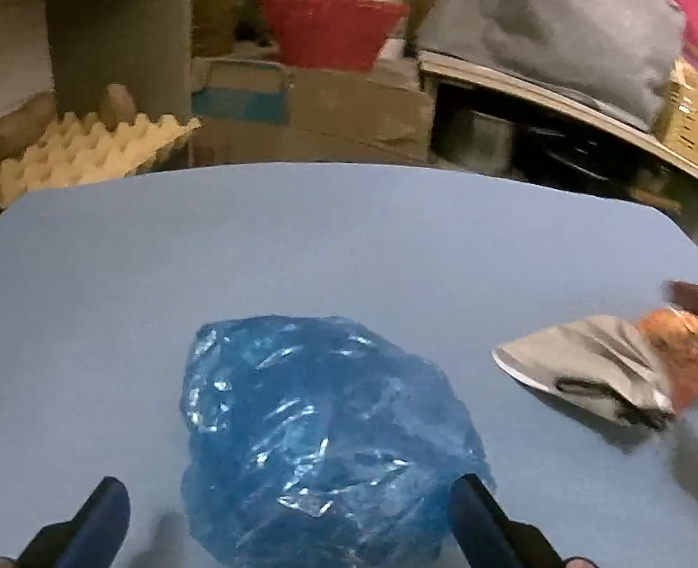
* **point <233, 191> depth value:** 307 mm
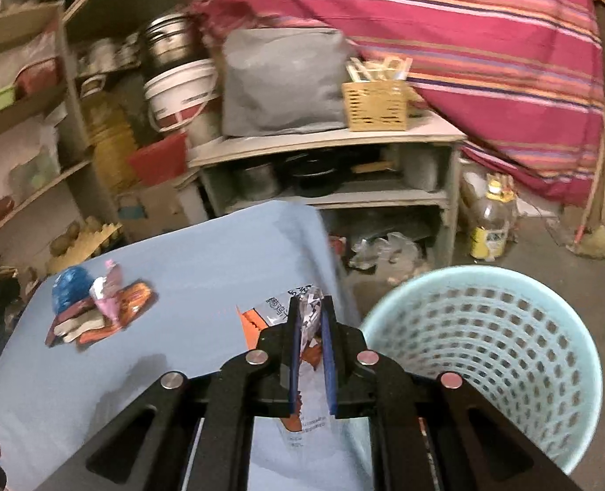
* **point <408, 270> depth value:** 903 mm
